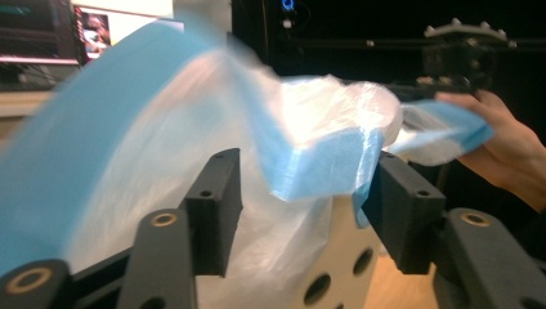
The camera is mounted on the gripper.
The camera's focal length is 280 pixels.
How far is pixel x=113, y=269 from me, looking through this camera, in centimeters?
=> 6.4 cm, roughly.
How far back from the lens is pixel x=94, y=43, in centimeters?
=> The depth is 153.1 cm.
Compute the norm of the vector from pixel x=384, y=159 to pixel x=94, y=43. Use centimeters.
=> My estimate is 186.3 cm.
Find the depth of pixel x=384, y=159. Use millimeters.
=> Close to 104 mm.
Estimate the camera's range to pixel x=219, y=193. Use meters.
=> It's about 0.077 m away.
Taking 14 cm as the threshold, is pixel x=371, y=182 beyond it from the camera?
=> Nope
